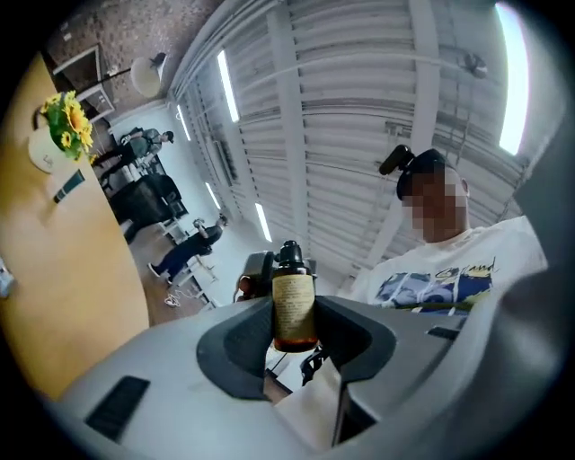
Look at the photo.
Input: Give the depth of the amber bottle at (294, 310) relative to the camera.
Output: 0.09 m
Input: Which lies at a shorter distance from the camera: the spot at pixel (252, 172) or the spot at pixel (296, 173)?
Output: the spot at pixel (296, 173)
Input: Of the spot at pixel (342, 136) and the spot at pixel (289, 282), which is a longer way from the camera?
Output: the spot at pixel (342, 136)
